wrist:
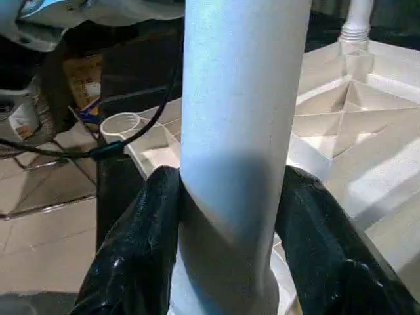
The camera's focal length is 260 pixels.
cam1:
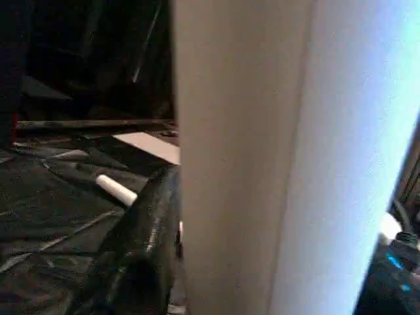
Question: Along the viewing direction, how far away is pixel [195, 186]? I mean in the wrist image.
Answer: 3.4 inches

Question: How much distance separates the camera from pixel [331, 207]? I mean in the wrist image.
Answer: 3.0 inches

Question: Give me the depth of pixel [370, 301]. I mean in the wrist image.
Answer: 2.2 inches

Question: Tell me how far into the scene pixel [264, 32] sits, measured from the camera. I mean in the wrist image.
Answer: 2.7 inches

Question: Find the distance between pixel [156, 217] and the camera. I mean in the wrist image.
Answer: 2.8 inches

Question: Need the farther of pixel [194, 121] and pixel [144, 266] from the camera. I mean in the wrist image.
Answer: pixel [194, 121]

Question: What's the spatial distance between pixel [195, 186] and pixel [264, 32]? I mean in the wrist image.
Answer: 2.0 inches

